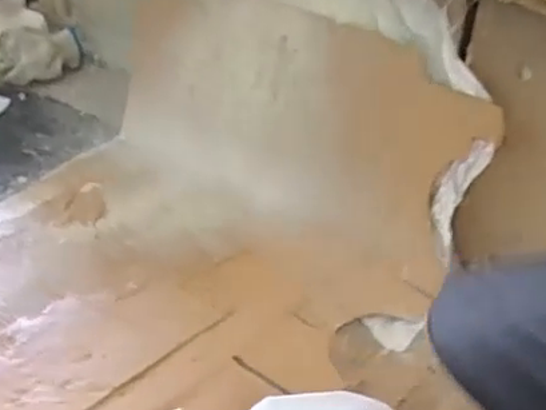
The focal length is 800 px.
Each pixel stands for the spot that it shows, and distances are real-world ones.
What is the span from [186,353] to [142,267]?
0.177 meters

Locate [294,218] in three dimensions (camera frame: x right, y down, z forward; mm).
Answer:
(29, 18, 1059)

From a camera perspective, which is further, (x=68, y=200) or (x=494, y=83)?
(x=68, y=200)

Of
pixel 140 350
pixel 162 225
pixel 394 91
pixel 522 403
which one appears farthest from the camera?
pixel 162 225

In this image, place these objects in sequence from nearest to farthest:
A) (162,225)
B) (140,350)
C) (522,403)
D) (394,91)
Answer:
(522,403), (140,350), (394,91), (162,225)

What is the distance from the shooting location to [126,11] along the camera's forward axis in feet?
4.761

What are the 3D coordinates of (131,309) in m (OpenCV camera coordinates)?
(-0.166, 0.125, 0.974)

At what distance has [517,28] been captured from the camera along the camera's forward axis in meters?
0.907

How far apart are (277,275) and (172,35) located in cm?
41.8

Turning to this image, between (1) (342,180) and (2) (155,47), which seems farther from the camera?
(2) (155,47)

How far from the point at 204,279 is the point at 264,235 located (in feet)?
0.332

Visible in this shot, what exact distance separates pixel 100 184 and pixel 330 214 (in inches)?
14.26

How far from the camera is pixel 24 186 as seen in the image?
1225mm

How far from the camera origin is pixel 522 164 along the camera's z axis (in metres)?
0.936

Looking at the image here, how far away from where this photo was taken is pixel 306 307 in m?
0.934

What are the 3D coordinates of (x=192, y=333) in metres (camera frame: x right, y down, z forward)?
(-0.091, 0.148, 0.930)

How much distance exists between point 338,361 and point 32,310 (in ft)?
1.214

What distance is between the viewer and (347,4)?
3.411 ft

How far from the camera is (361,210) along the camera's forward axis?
1.018 metres

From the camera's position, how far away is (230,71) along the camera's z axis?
115.2cm

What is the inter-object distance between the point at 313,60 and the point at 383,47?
111 mm

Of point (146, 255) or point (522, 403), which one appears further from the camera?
point (146, 255)

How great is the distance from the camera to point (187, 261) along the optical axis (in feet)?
3.419
